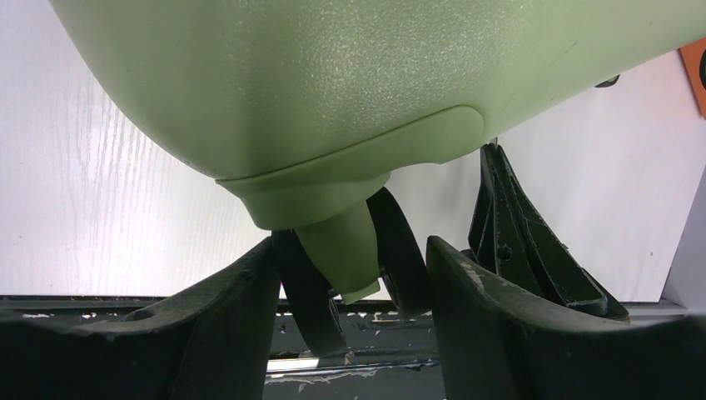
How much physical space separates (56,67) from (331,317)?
0.255 metres

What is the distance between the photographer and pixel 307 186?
0.312ft

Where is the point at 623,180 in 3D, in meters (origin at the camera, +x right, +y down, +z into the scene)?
(0.334, -0.026, 0.448)

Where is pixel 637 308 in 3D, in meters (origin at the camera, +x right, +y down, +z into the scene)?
(0.407, 0.157, 0.520)

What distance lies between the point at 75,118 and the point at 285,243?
0.222m

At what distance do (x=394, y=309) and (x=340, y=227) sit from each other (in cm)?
28.2

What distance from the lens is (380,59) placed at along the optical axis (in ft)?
0.264

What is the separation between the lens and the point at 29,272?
0.837 feet

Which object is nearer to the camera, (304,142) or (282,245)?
(304,142)

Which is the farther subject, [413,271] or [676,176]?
[676,176]

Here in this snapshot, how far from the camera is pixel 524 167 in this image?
389 millimetres

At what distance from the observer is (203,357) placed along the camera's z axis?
7.3 centimetres

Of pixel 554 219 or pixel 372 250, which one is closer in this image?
pixel 372 250

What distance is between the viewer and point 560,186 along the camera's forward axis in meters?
0.413

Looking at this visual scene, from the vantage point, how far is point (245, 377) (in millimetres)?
99

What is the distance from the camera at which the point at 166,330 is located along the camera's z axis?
6.2 centimetres

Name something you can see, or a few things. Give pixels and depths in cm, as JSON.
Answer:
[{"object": "wheel", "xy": [402, 251], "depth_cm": 12.6}]

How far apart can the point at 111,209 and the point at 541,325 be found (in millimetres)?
295
